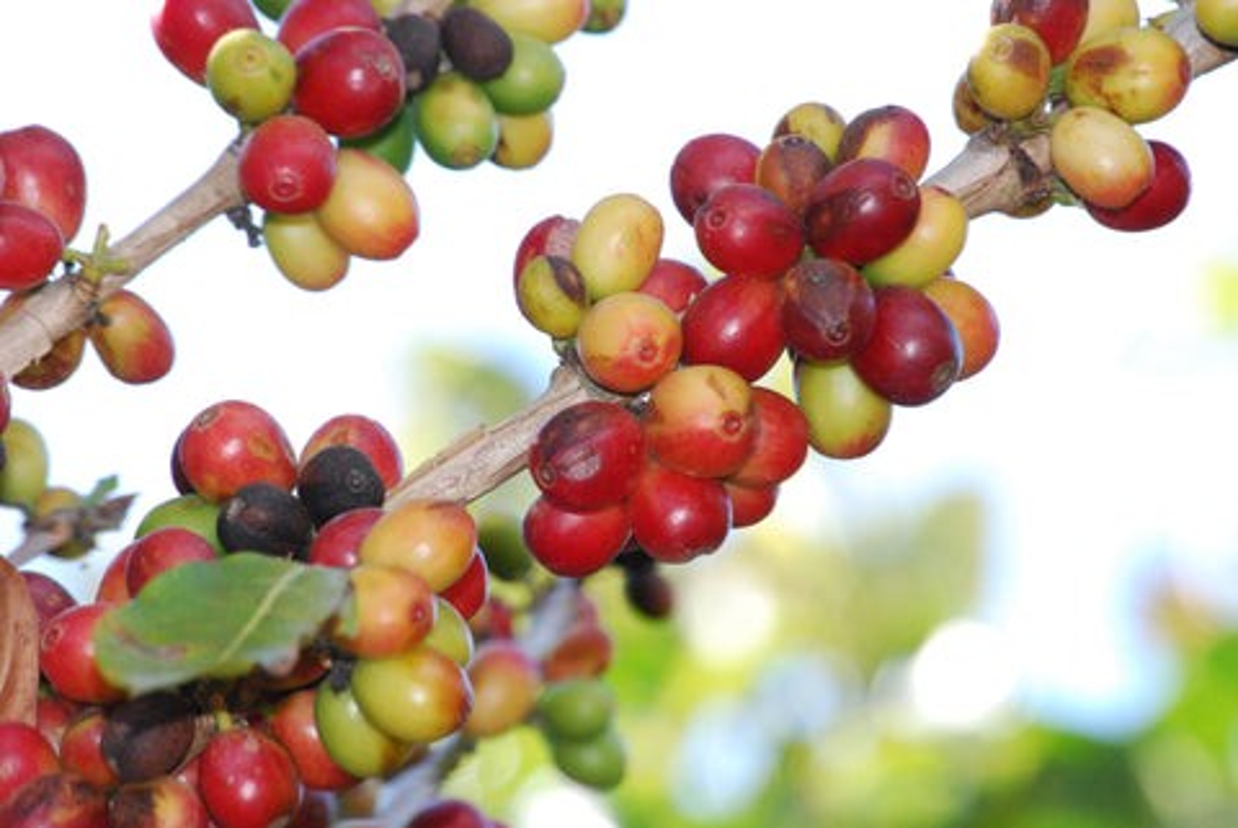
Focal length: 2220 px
the coffee cherry at 1130,73 or the green leaf at 217,620 nearer to camera The green leaf.
How long is the green leaf at 217,620 at its longest point? No need to be exact. 1 inch.
Could you estimate how far the cluster of coffee cherries at 728,331 is from the camera? No need to be exact. It's about 10 inches away.
